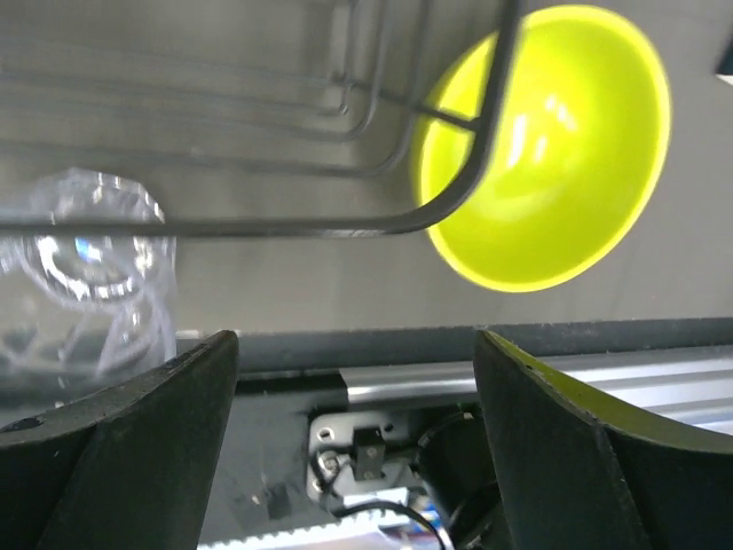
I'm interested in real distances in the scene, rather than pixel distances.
<question>What's the distance between pixel (32, 393) and pixel (704, 203)? Say it as you would aloud.</question>
<answer>forty-one centimetres</answer>
<question>Compute the depth of pixel (32, 393) in camera coordinates. Say it as you would aloud.</question>
<answer>twenty-three centimetres</answer>
<question>Out of pixel (111, 199) and pixel (384, 177), which one is the farther away?</question>
<answer>pixel (384, 177)</answer>
<question>quick check: pixel (299, 117) or pixel (704, 203) closer to cam?</question>
<answer>pixel (299, 117)</answer>
<question>Where along the depth axis is pixel (8, 274), counting from the camera? Say it as you would aloud.</question>
<answer>twenty centimetres</answer>
<question>Camera-to-pixel (527, 152) range? Say it as you would aloud.</question>
<answer>twenty-two centimetres</answer>
<question>Distance of pixel (527, 152) relative to pixel (299, 117)? Say it as you would aloud.</question>
<answer>eleven centimetres</answer>
